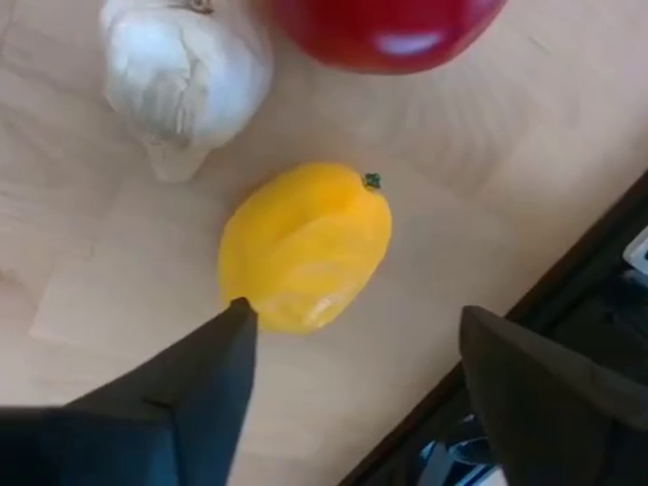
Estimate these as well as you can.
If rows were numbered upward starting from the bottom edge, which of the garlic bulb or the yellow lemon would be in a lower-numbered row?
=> the yellow lemon
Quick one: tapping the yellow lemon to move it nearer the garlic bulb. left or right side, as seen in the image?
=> right
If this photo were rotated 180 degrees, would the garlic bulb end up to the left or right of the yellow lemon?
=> right
